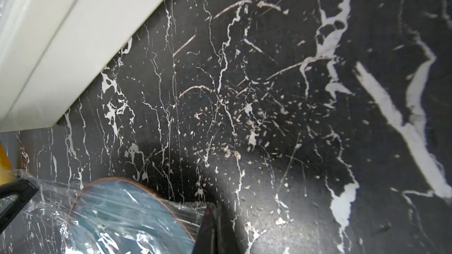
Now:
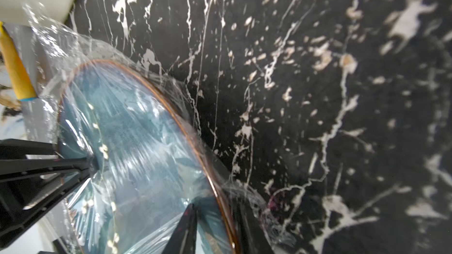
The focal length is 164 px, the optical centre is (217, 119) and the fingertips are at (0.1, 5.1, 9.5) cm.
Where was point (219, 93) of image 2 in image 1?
[182, 170]
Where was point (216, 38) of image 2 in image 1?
[176, 140]
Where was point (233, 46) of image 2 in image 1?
[186, 145]
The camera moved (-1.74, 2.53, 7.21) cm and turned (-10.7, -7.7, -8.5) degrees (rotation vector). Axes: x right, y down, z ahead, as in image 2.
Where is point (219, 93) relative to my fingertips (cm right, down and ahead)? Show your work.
In image 1: (182, 170)
Lens distortion: small, but non-square pixels can throw off triangulation
Depth ≈ 9.2 cm
Right of the camera ≈ 0.1 cm
Down from the camera ≈ -1.3 cm
Offset = (right, down, depth) - fingertips = (0.1, -1.3, 9.2) - (0.1, 5.1, 9.5) = (0.0, -6.4, -0.3) cm
Between the fingers? no
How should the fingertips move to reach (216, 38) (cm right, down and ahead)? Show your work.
In image 1: (176, 140)
Lens distortion: small, but non-square pixels can throw off triangulation
Depth ≈ 8.8 cm
Right of the camera ≈ -0.1 cm
Down from the camera ≈ -4.0 cm
Offset = (right, down, depth) - fingertips = (-0.1, -4.0, 8.8) - (0.1, 5.1, 9.5) = (-0.2, -9.1, -0.7) cm
Between the fingers? no
